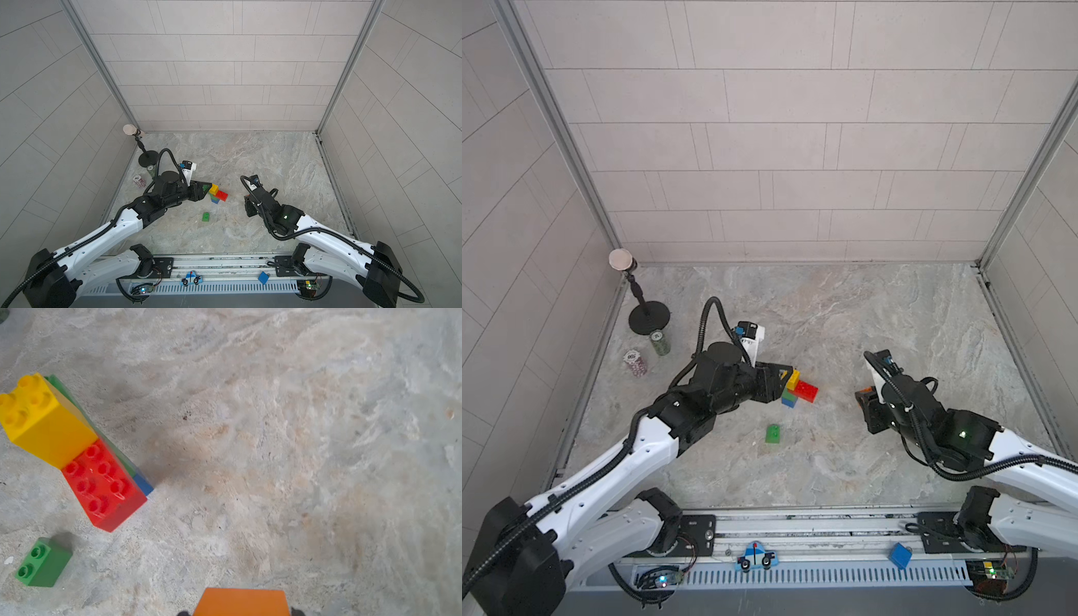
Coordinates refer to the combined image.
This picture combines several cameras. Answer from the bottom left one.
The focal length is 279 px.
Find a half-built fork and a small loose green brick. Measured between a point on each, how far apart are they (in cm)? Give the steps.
Half-built fork: pixel (79, 455), depth ~ 18.4 cm
Small loose green brick: pixel (43, 562), depth ~ 23.8 cm
Offset across the image ~ 10.3 cm
Depth offset = 23.8 - 18.4 = 5.4 cm
Distance = sqrt(offset across the image**2 + depth offset**2) = sqrt(10.3**2 + 5.4**2) = 11.6 cm
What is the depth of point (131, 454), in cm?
30.0
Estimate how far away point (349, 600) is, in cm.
22.2
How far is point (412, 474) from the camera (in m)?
0.255
